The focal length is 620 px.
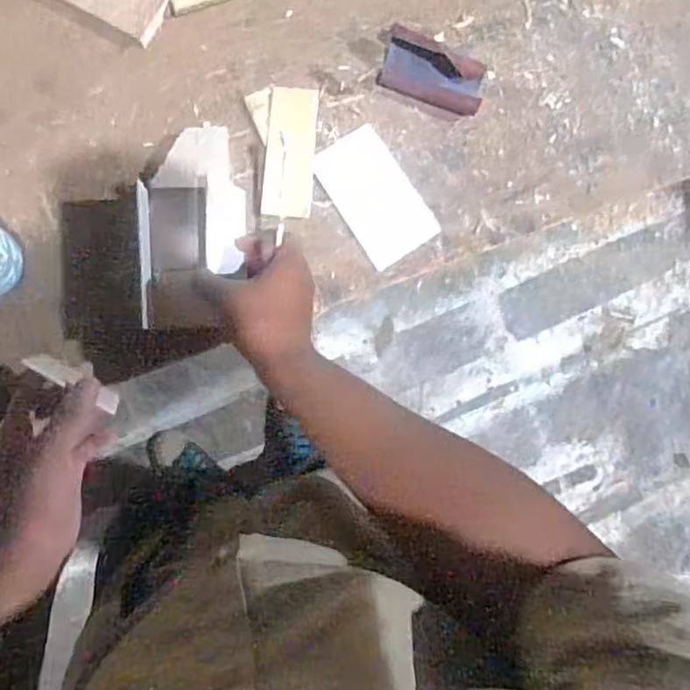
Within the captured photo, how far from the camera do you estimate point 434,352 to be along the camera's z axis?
1.41m

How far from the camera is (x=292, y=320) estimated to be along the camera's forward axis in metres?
0.46

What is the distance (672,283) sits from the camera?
146.8cm

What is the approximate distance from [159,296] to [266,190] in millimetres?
142

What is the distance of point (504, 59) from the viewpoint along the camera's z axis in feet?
2.00

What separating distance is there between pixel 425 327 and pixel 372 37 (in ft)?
2.86

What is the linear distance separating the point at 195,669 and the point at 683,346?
1.43 metres

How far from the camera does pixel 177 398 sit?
52.19 inches

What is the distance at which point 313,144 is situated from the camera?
582 mm

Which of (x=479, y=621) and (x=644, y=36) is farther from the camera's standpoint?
(x=644, y=36)

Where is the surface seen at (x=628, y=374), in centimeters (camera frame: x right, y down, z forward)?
(63.4, 5.7, 146.7)

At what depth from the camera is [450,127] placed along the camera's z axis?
23.78 inches

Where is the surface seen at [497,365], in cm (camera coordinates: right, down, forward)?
(33.7, 3.8, 142.4)

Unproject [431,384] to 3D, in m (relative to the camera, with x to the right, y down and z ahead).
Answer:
(0.185, 0.081, 1.396)

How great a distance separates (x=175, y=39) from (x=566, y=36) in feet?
1.29

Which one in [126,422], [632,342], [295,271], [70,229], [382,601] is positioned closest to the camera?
[382,601]

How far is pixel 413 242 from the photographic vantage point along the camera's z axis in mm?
596

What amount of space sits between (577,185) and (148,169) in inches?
16.65

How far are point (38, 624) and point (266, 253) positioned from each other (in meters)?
0.31

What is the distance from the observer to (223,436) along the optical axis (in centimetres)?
134.3

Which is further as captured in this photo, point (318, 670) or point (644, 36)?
point (644, 36)

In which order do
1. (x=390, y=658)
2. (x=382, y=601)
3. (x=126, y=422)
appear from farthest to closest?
(x=126, y=422) → (x=382, y=601) → (x=390, y=658)

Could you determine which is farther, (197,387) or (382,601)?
(197,387)
